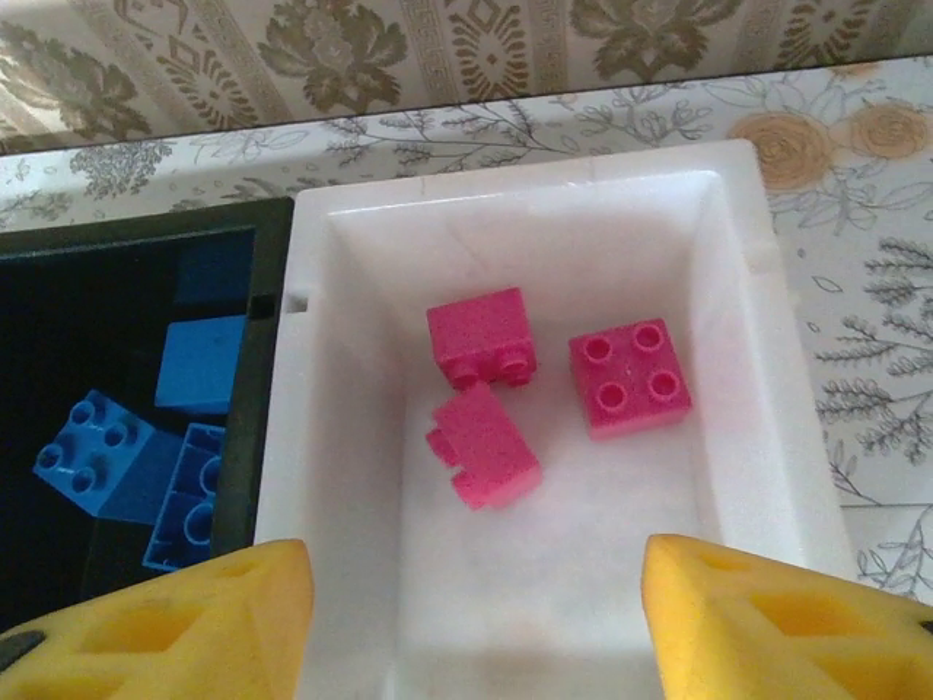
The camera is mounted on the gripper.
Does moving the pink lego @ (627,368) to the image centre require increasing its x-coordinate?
No.
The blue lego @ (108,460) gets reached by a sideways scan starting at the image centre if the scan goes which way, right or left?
Left.
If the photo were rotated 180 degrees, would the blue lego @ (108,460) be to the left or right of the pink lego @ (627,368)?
Right.
